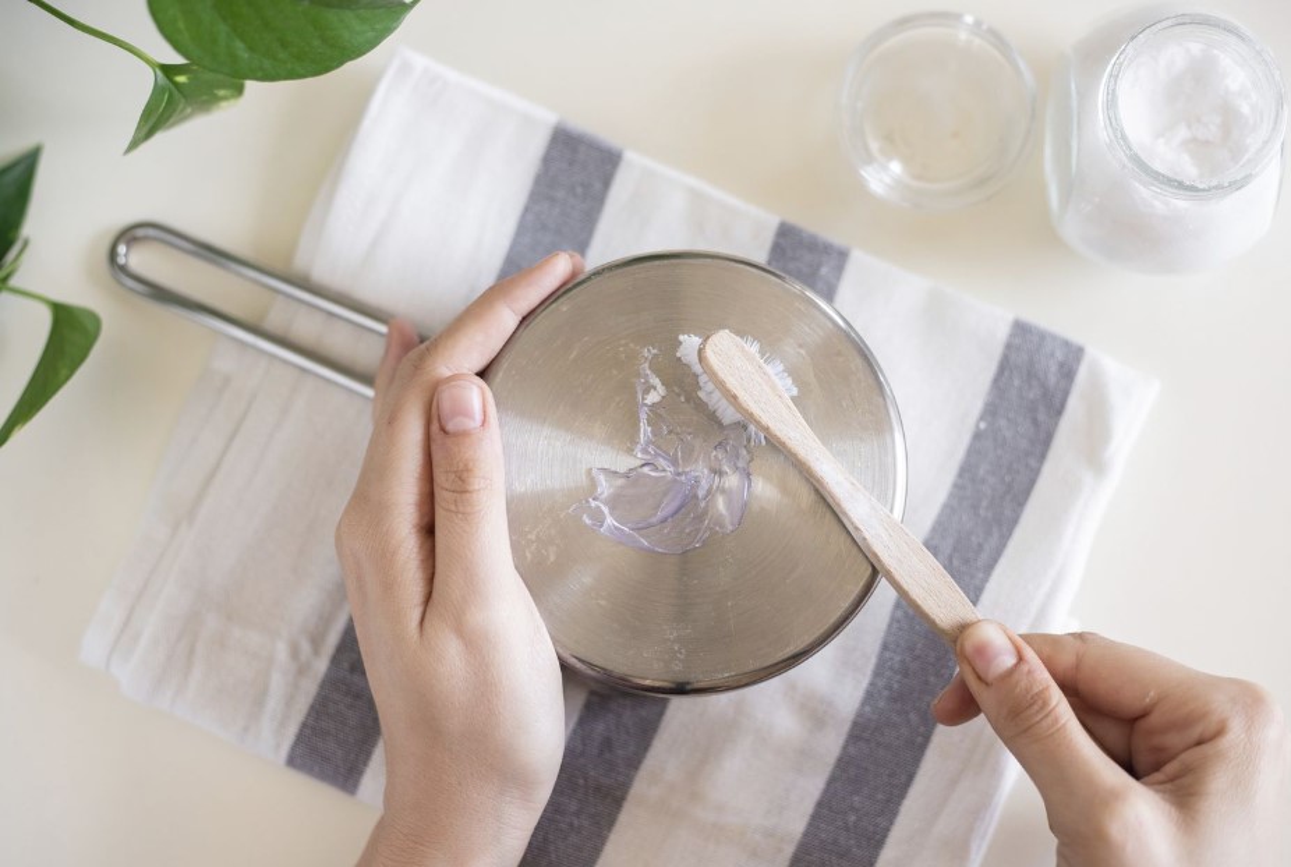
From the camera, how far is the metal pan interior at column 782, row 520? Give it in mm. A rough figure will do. 485 mm.
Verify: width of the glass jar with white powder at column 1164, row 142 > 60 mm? Yep.
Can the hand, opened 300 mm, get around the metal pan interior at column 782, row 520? Yep.
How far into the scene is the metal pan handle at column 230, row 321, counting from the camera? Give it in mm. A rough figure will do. 571 mm.
